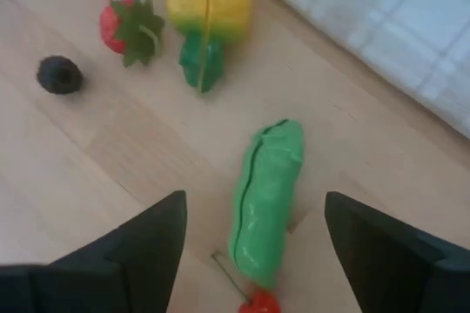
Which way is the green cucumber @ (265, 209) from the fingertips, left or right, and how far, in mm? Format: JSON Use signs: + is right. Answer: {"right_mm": 4}
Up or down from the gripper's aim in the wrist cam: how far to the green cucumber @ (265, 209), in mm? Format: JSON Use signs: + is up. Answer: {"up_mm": -19}
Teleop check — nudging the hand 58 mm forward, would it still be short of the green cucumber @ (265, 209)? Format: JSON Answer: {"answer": false}
